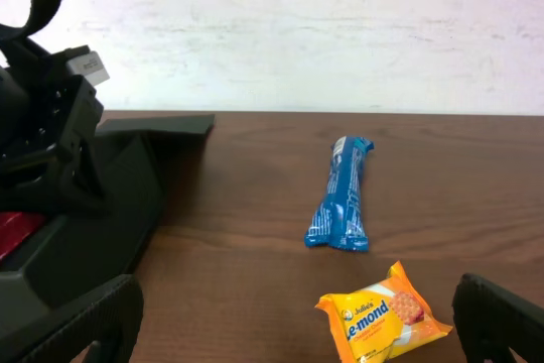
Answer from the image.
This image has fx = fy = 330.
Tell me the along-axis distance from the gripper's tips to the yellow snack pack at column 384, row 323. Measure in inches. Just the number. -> 3.8
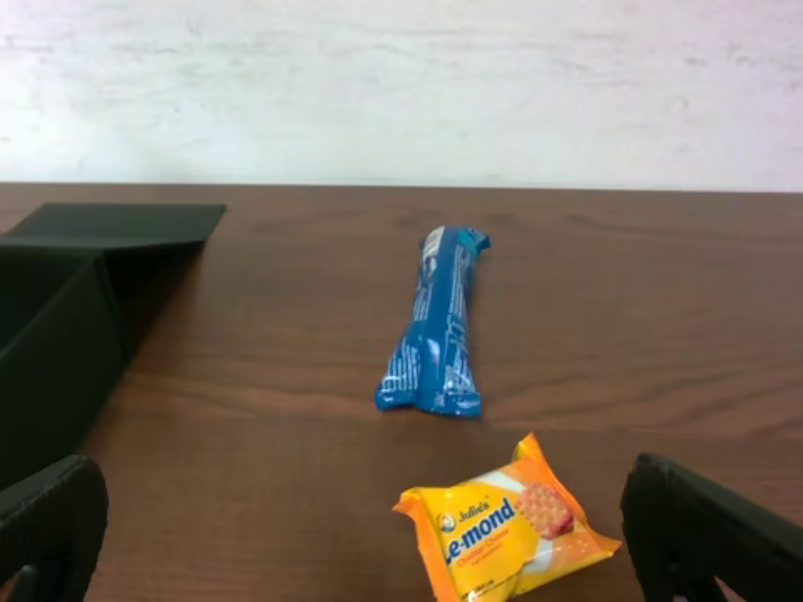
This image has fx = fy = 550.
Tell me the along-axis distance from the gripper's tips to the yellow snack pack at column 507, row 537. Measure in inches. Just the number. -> 3.8
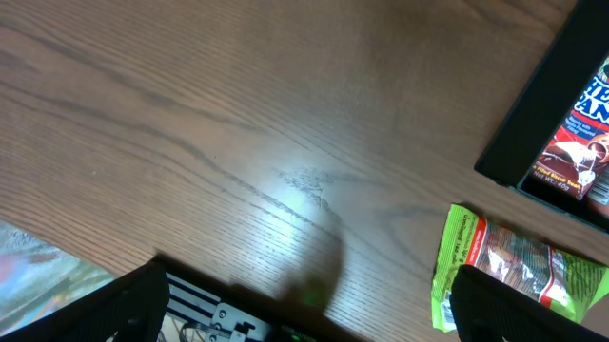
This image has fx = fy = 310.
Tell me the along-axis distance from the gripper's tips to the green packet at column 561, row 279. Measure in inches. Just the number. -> 5.7
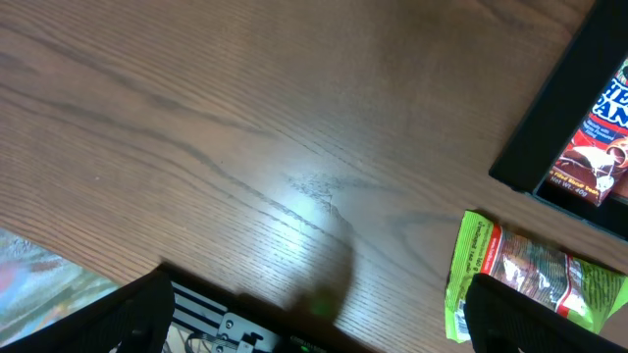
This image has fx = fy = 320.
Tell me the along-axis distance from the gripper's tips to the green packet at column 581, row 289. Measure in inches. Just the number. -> 5.7
